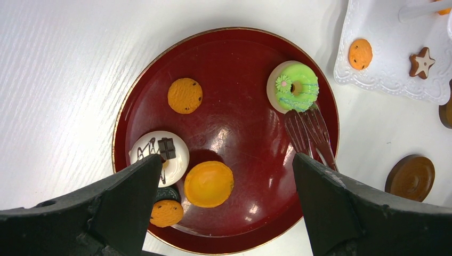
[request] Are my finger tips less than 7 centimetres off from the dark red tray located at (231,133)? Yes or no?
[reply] No.
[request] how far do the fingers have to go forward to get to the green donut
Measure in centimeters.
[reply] 15.0 centimetres more.
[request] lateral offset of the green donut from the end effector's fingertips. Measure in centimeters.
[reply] 8.7 centimetres right.
